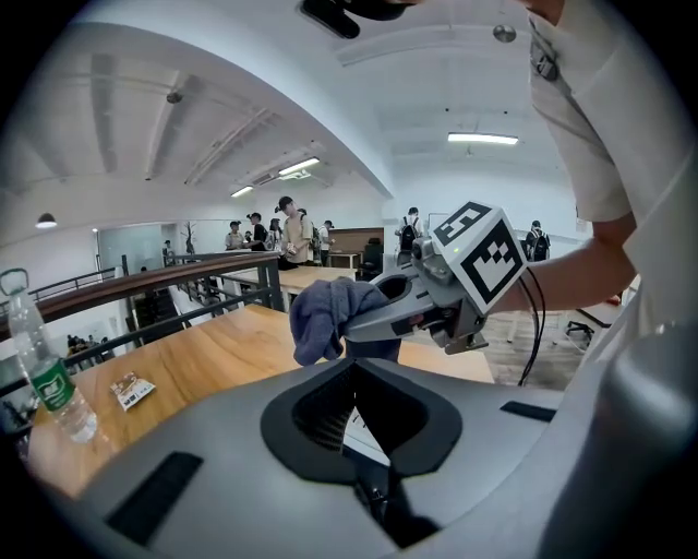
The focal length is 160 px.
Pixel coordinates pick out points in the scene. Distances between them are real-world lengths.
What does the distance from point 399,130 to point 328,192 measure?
2622 mm

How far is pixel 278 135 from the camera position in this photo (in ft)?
8.646

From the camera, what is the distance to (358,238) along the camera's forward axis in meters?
4.575

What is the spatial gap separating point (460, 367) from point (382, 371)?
40.7cm

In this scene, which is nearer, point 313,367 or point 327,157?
point 313,367

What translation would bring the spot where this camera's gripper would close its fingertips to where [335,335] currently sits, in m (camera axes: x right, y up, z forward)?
(-0.022, -0.005, 0.053)

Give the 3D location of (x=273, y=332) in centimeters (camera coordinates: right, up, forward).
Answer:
(-26.6, -18.9, 53.1)

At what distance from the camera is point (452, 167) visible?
297.7 centimetres

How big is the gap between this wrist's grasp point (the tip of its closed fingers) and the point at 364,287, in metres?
0.074

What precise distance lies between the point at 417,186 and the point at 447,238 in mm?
4194

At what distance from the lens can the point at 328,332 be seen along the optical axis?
150mm

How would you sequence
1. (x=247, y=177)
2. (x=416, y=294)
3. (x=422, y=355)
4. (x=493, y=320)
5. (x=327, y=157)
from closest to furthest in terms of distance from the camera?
(x=416, y=294) < (x=422, y=355) < (x=493, y=320) < (x=327, y=157) < (x=247, y=177)

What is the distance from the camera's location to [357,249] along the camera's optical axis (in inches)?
182.67

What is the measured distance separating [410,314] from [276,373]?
14.51 inches

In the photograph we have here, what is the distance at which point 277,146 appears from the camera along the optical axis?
3.013 meters

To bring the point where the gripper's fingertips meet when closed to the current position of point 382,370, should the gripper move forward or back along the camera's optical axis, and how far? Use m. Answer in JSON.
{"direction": "back", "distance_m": 0.024}

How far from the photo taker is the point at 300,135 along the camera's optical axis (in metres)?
2.713

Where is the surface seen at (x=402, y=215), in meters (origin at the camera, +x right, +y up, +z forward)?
(1.280, 1.502, 3.701)

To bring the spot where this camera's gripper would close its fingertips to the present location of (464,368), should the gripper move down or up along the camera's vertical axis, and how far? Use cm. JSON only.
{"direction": "down", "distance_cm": 17.5}

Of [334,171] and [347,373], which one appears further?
[334,171]

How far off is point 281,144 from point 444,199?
386.7 centimetres

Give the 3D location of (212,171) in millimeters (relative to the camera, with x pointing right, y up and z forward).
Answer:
(-3961, 3077, 3438)

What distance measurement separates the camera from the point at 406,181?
3496mm

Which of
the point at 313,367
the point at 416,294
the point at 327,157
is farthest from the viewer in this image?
the point at 327,157

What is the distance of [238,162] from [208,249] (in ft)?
9.959

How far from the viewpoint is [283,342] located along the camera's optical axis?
478mm

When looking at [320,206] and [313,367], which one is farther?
[320,206]
